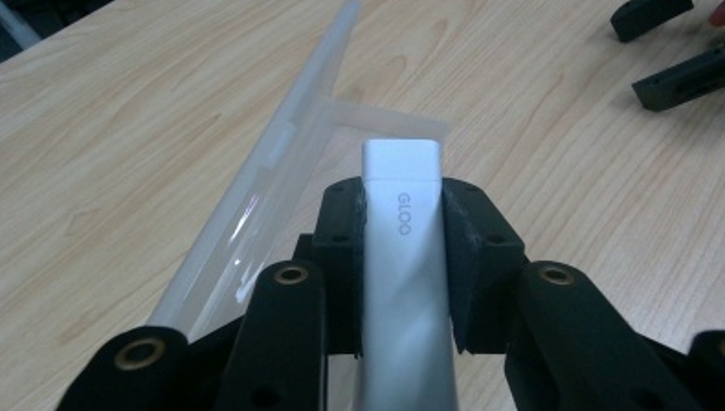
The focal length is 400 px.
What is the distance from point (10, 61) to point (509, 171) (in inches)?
15.27

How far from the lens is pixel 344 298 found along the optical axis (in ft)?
0.261

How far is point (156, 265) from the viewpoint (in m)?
0.212

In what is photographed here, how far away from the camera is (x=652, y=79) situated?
21.5cm

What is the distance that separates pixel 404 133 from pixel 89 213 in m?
0.193

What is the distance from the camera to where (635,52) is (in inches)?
10.23

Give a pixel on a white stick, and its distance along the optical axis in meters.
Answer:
[401, 255], 0.093 meters

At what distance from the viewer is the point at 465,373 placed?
0.564ft

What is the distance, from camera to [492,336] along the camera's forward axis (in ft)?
0.261

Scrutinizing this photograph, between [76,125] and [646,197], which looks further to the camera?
[76,125]

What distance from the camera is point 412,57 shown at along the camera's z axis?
0.906ft

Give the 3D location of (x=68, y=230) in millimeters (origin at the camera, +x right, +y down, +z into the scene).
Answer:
(-169, 14, 229)

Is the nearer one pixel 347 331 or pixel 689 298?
pixel 347 331

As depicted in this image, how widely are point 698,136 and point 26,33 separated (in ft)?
5.969

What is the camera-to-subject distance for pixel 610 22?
0.256 m

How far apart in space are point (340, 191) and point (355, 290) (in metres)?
0.028

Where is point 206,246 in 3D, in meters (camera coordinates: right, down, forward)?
(-0.046, 0.012, 0.118)

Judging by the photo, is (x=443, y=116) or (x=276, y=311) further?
(x=443, y=116)
